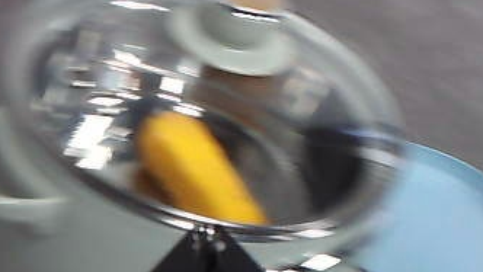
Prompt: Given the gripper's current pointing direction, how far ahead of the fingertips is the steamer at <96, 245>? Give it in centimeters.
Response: ~15.0 cm.

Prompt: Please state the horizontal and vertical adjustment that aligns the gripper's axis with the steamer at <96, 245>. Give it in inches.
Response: Left by 2.0 in and down by 3.6 in.

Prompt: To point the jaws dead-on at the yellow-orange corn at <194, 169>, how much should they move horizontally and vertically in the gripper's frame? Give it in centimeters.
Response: Left by 0.8 cm and down by 10.2 cm.

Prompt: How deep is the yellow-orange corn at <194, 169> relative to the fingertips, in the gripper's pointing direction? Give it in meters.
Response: ~0.250 m.

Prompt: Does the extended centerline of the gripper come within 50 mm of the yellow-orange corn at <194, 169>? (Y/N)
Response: N.

